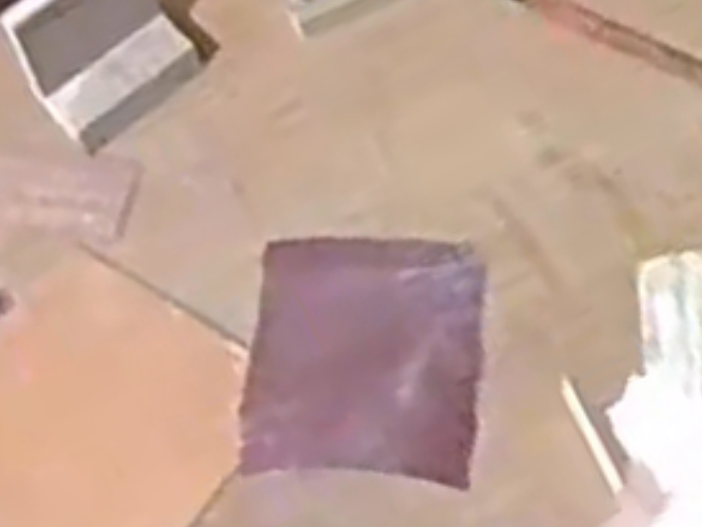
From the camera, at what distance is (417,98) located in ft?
2.244

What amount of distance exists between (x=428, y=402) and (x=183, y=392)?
0.292ft

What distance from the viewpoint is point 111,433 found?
2.058ft

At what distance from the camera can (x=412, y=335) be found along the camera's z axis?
63.4 cm

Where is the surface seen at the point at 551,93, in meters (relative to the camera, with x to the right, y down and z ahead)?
(0.079, -0.067, 0.678)

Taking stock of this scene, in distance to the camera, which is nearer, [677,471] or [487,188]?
[677,471]

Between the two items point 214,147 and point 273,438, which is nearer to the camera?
point 273,438

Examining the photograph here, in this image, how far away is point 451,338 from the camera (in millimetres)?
632

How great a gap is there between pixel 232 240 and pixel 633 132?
0.527ft

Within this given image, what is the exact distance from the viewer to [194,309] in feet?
2.130

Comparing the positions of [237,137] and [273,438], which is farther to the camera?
[237,137]

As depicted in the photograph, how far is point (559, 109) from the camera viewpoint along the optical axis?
0.675 meters

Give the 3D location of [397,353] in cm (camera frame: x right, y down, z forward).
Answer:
(1.7, 3.3, 63.1)

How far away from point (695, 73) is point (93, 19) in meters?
0.237

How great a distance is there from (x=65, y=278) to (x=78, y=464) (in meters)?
0.078

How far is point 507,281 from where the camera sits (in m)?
0.641

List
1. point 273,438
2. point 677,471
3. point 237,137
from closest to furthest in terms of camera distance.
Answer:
1. point 677,471
2. point 273,438
3. point 237,137

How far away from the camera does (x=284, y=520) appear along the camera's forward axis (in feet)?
1.981

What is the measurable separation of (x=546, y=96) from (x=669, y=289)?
1.164 feet

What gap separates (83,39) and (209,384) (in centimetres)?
14.8

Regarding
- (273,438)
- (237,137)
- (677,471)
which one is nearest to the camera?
(677,471)

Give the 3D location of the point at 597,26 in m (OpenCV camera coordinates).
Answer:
(0.100, -0.096, 0.692)

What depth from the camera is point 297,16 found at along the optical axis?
705 millimetres
